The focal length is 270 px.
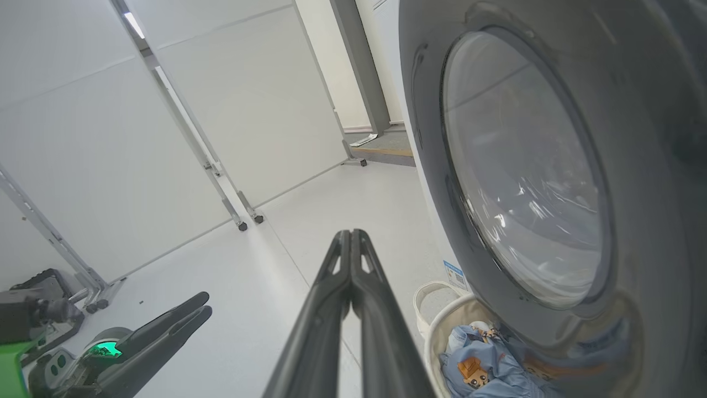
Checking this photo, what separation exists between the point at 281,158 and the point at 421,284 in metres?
1.490

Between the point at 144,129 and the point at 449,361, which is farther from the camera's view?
the point at 144,129

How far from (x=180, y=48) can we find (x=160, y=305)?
147.3 centimetres

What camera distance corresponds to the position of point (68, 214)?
5.003 ft

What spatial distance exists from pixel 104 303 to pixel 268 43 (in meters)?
1.889

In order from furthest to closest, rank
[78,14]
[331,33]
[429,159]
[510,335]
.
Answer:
[331,33], [78,14], [429,159], [510,335]

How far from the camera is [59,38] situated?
133.6 cm

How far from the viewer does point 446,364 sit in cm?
42.5

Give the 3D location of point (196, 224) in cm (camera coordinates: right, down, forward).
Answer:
(-109.5, 19.6, 190.5)

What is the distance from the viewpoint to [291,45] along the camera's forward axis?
1.865m

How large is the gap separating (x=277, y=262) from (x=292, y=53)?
1431 millimetres

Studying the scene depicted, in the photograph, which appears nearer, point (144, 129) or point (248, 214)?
point (144, 129)

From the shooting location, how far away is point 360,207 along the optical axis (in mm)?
1559

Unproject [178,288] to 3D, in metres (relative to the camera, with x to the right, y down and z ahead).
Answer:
(-0.958, 0.513, 1.479)

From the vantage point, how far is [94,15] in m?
1.386

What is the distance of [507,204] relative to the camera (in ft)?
1.483

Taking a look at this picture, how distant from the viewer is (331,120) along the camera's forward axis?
2.110m

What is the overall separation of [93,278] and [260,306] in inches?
51.07

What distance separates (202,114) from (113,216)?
84.8cm

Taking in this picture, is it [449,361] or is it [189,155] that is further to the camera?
[189,155]

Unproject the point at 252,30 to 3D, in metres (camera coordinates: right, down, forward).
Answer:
(-0.647, -1.088, 1.751)

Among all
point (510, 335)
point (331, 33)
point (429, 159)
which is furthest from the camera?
point (331, 33)

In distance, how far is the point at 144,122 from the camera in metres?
1.657
